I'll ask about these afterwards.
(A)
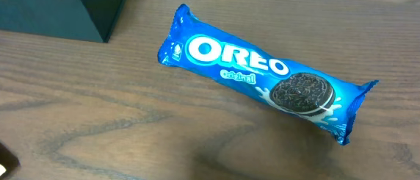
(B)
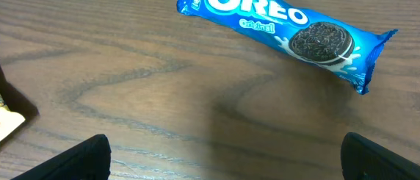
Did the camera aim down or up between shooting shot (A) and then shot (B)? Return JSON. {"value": "down"}
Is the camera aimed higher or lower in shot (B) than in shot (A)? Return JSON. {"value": "lower"}
